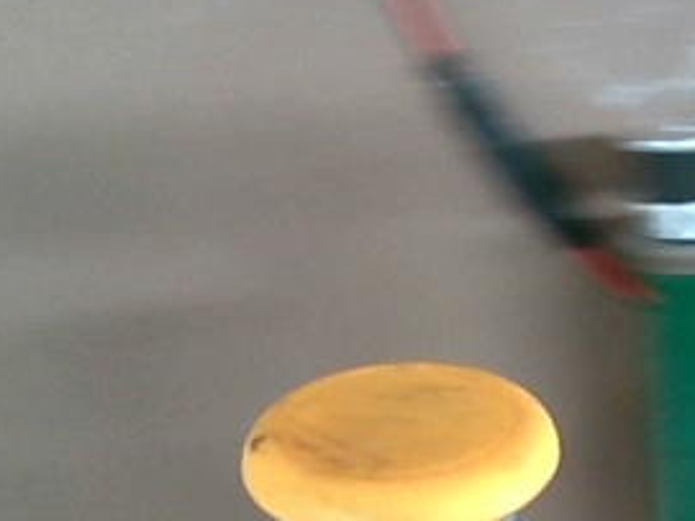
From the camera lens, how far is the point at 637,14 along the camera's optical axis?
244 millimetres

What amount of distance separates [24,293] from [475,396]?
18.0 cm

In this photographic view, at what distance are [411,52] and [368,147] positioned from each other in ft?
0.085

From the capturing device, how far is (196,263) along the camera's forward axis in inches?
10.63

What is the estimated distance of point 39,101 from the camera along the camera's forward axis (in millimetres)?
263

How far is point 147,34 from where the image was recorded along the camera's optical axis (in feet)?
0.840

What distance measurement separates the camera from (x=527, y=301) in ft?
0.870

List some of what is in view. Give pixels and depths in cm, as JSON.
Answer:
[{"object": "yellow-capped button", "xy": [403, 491], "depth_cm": 11.0}]

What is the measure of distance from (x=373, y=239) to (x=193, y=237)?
0.047m

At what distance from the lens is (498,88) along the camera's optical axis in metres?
0.251

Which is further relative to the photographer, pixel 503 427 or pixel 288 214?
pixel 288 214

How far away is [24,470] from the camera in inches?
11.42

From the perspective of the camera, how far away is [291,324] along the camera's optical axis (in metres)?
0.272

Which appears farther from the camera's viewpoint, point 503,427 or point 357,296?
point 357,296

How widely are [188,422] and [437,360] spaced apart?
0.072 metres

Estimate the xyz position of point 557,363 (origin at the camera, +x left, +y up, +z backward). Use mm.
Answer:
(-58, -28, -269)

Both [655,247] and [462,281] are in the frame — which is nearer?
[655,247]

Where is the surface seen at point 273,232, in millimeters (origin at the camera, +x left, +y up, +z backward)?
(19, 7, -266)
